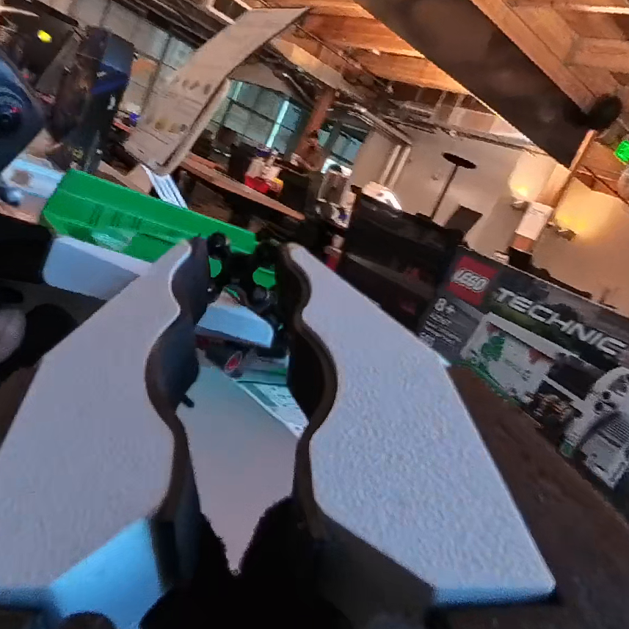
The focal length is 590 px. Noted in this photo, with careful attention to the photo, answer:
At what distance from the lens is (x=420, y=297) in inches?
70.91

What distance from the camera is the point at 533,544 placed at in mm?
71

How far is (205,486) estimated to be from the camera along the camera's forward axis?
34.1 centimetres

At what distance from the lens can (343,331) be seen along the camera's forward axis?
0.104m

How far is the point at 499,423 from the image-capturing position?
0.088 metres
